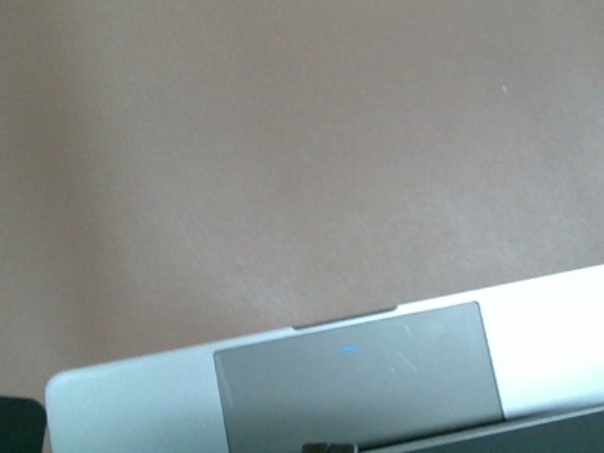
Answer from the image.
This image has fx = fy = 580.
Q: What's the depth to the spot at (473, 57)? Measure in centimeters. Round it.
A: That's 32 centimeters.
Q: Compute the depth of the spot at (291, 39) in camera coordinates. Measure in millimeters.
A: The depth is 328 millimeters.
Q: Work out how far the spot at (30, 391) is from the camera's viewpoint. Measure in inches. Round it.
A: Its depth is about 12 inches.
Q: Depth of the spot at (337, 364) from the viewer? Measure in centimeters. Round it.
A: 28 centimeters.
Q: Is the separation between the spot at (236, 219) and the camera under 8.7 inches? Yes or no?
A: no
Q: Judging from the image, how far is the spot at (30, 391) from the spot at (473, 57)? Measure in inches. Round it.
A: It comes to 11 inches.
